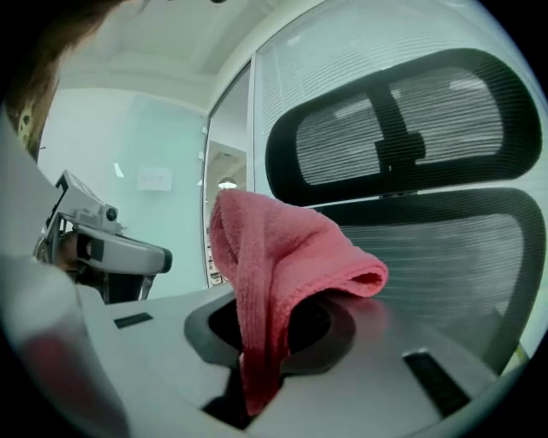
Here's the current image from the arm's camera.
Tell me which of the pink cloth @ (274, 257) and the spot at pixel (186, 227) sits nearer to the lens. The closer one is the pink cloth @ (274, 257).
